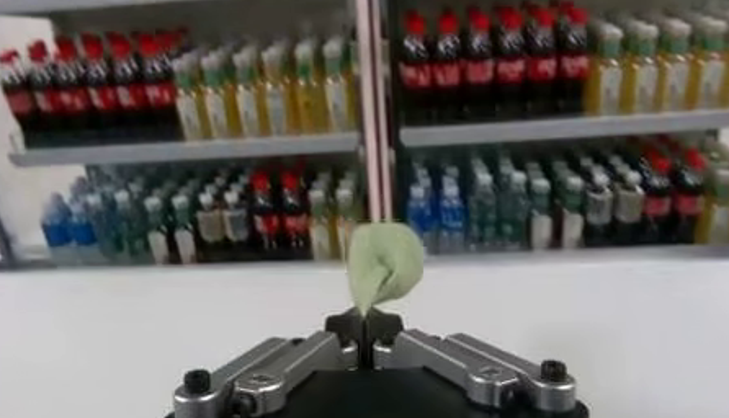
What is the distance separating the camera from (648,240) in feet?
4.304

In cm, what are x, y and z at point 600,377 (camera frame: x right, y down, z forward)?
(15.6, 11.2, 34.8)

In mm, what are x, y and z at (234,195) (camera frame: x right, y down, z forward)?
(-334, -35, 1409)

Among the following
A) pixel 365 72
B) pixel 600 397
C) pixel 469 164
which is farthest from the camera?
pixel 469 164

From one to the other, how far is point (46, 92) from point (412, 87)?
889 mm

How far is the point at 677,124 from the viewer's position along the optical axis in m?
1.212

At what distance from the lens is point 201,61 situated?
1.310 m

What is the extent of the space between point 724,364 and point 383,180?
91.5 centimetres

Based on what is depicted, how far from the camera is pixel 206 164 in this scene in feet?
5.346

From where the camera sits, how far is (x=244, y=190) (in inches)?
57.48

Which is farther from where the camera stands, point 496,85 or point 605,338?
point 496,85

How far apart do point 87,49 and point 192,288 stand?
113.9 centimetres

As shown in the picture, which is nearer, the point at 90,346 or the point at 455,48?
the point at 90,346

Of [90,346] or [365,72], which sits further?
[365,72]

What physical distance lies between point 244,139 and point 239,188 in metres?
0.179

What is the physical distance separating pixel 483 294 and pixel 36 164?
133.3 cm

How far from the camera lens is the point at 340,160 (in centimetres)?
155.0

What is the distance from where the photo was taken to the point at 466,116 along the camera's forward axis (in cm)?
128.6

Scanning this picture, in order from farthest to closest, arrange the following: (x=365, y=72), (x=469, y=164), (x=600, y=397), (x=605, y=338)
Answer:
(x=469, y=164), (x=365, y=72), (x=605, y=338), (x=600, y=397)

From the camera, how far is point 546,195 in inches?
51.74

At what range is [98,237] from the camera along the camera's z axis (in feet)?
4.747

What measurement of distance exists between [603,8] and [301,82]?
2.729 ft

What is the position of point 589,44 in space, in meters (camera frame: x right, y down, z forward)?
(0.515, -0.375, 1.247)
